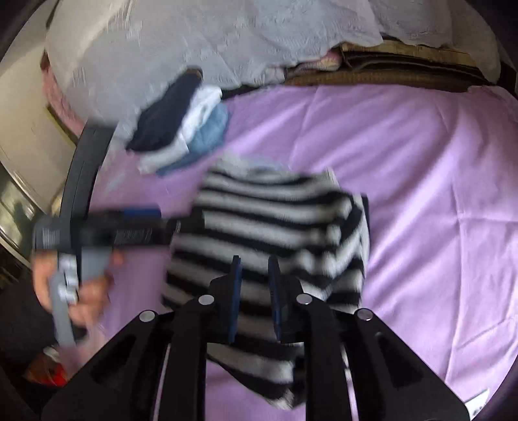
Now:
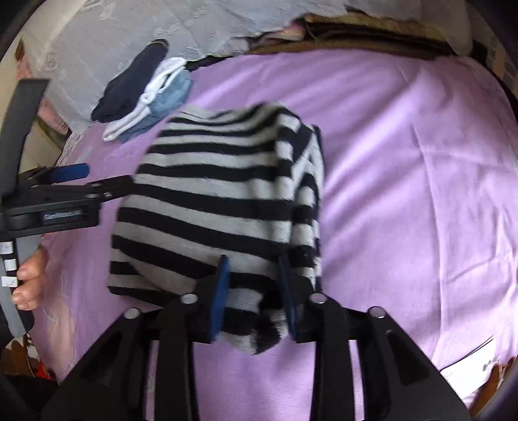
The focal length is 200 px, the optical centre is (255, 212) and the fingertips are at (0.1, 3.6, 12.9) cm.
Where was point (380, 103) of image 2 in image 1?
[424, 160]
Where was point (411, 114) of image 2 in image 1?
[451, 171]
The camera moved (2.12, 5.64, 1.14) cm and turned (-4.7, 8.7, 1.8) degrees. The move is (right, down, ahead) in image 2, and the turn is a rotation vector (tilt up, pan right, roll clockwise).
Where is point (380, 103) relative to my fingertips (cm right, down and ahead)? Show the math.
In image 1: (424, 160)
Lens distortion: too large to triangulate
Depth ≈ 20.2 cm
Right of the camera ≈ 16.9 cm
Down from the camera ≈ -14.7 cm
Offset = (right, down, depth) - fingertips = (16.9, -14.7, 20.2) - (0.1, 3.6, 12.9) = (16.8, -18.3, 7.3) cm
Between the fingers? no
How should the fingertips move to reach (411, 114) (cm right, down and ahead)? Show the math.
In image 1: (451, 171)
Lens distortion: too large to triangulate
Depth ≈ 18.0 cm
Right of the camera ≈ 20.7 cm
Down from the camera ≈ -13.0 cm
Offset = (right, down, depth) - fingertips = (20.7, -13.0, 18.0) - (0.1, 3.6, 12.9) = (20.6, -16.6, 5.1) cm
Between the fingers? no
